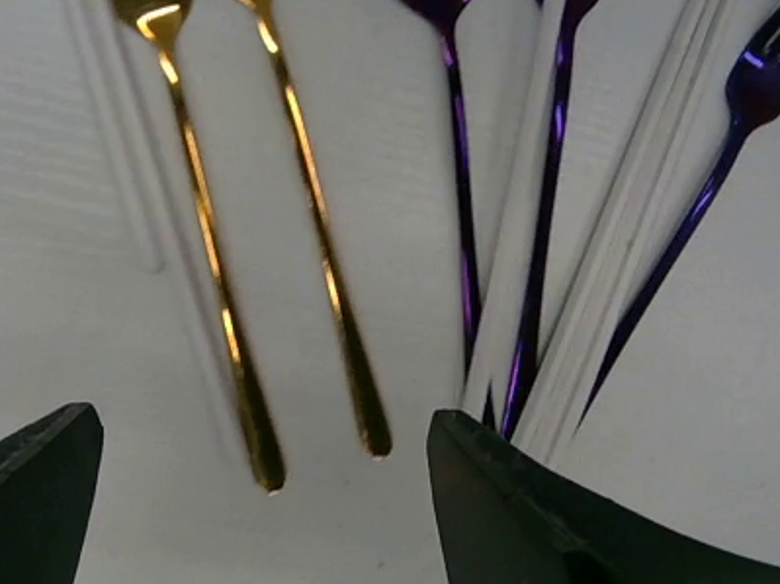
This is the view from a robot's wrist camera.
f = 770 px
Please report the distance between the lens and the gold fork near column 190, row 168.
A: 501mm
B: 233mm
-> B
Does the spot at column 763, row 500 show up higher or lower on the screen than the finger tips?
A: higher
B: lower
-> B
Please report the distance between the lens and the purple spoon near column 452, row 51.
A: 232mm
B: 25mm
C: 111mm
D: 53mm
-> A
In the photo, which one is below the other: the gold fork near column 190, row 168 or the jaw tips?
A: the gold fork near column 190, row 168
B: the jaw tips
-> B
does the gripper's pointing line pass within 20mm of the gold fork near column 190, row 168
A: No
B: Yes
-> A
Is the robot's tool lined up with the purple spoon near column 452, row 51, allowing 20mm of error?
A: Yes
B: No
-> B
